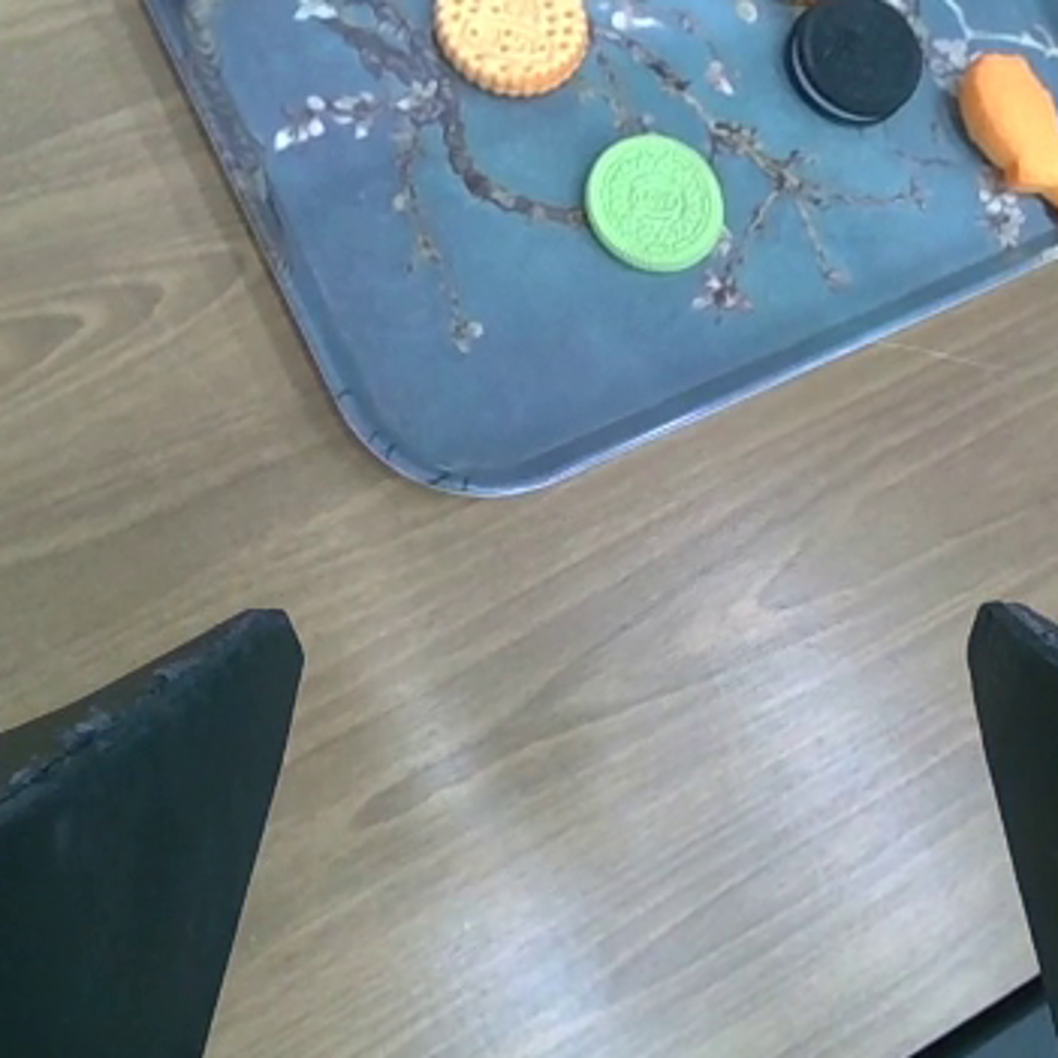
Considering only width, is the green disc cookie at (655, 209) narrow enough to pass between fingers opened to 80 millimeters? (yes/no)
Yes.
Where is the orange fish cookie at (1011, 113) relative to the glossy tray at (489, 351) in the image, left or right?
Right.
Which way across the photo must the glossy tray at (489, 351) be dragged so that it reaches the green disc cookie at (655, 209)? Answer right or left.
Right.
